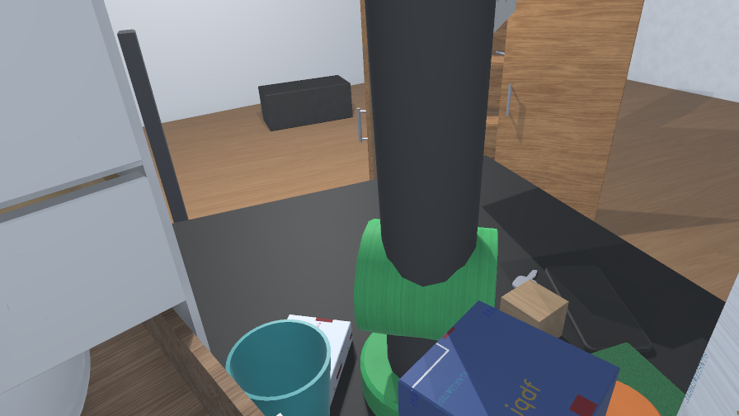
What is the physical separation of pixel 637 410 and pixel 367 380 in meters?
0.230

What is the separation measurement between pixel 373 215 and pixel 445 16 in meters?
0.521

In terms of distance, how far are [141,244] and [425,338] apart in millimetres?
226

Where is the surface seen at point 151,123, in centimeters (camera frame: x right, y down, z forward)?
(-65.2, -25.3, 137.9)

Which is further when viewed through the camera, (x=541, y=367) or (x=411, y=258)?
(x=411, y=258)

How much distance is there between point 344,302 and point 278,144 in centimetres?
244.9

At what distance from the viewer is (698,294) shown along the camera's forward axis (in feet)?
1.798

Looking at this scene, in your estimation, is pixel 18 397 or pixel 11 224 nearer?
pixel 11 224

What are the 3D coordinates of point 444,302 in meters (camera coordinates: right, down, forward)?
(0.056, 0.071, 0.345)

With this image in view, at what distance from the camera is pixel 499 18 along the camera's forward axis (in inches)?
30.96

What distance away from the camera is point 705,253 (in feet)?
5.626

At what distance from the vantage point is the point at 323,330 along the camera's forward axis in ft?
1.599

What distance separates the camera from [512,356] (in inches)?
8.06

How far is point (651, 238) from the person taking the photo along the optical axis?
1.819m

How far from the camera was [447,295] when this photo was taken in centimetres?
34.4

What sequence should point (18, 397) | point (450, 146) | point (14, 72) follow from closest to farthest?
point (14, 72) < point (450, 146) < point (18, 397)

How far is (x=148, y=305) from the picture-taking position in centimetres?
26.7
